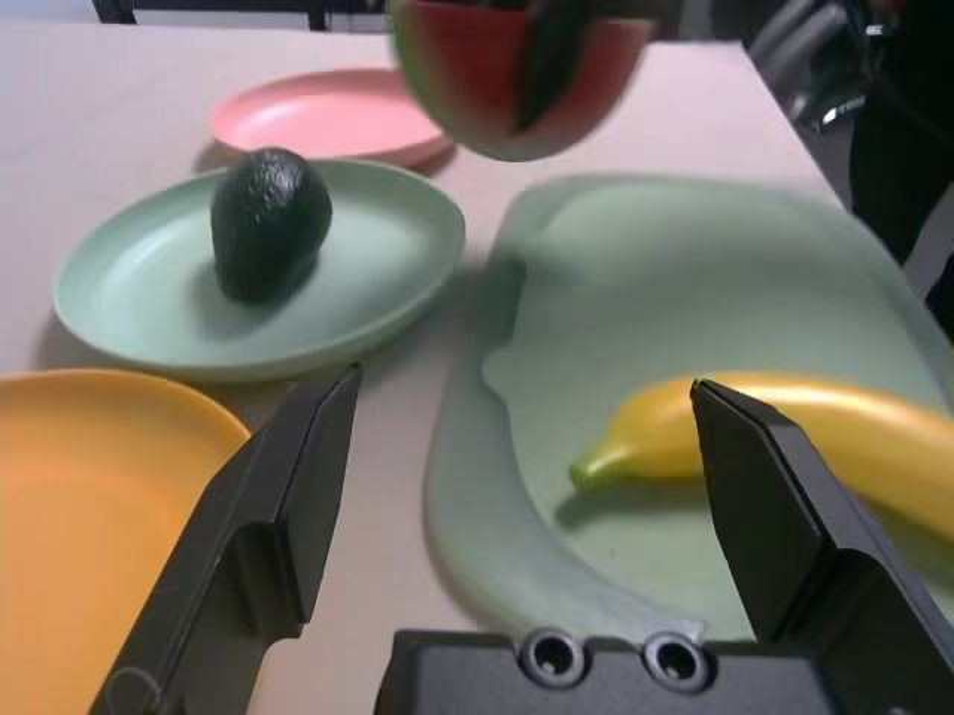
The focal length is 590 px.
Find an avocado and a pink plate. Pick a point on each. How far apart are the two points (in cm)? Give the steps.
Avocado: pixel (270, 201), depth: about 27.8 cm
Pink plate: pixel (343, 112), depth: about 48.8 cm
Difference across the image: about 13.3 cm
Depth difference = 48.8 - 27.8 = 21.0 cm
Total distance = sqrt(difference across the image^2 + depth difference^2) = sqrt(13.3^2 + 21.0^2) = 24.9 cm
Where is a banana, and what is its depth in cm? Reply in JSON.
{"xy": [886, 446], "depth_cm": 18.6}
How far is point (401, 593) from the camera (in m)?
0.183
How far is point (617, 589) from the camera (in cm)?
18.0
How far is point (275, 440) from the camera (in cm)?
9.3
